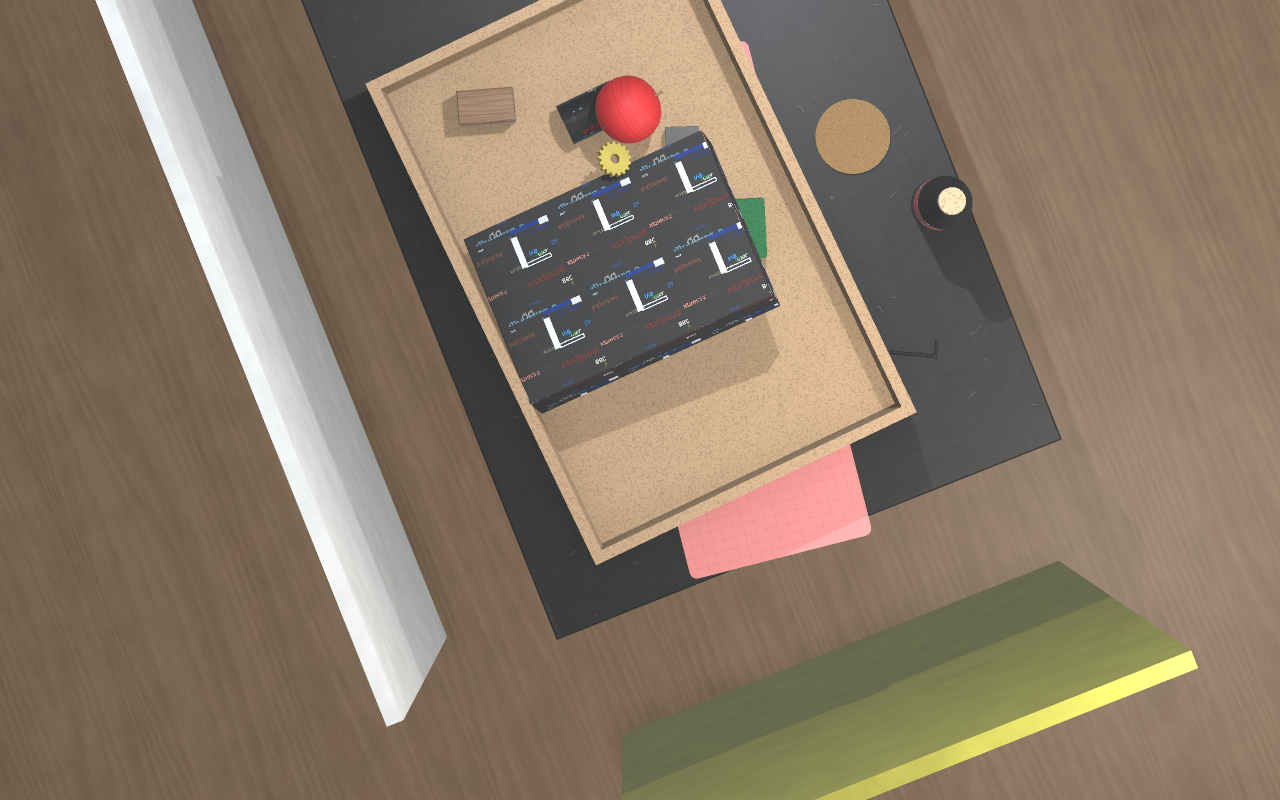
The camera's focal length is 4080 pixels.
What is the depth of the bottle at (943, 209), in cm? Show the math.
True span: about 5.9 cm
Endpoints: (933, 178), (950, 228)
Span in pixels = sqrt((950 - 933)^2 + (228 - 178)^2) = 53 px
Depth = focal length * true span / span in pixels = 4080 * 5.9 / 53 = 454.2 cm
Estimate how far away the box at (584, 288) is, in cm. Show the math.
True span: about 30.1 cm
Endpoints: (499, 327), (742, 217)
Span in pixels = sqrt((742 - 499)^2 + (327 - 217)^2) = 267 px
Depth = focal length * true span / span in pixels = 4080 * 30.1 / 267 = 460.0 cm
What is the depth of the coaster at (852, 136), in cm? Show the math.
True span: about 8.5 cm
Endpoints: (852, 99), (852, 173)
Span in pixels = 173 - 99 = 74 px
Depth = focal length * true span / span in pixels = 4080 * 8.5 / 74 = 468.6 cm
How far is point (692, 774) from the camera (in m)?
4.90
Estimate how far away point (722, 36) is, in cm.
463.3
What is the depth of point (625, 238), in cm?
459.7
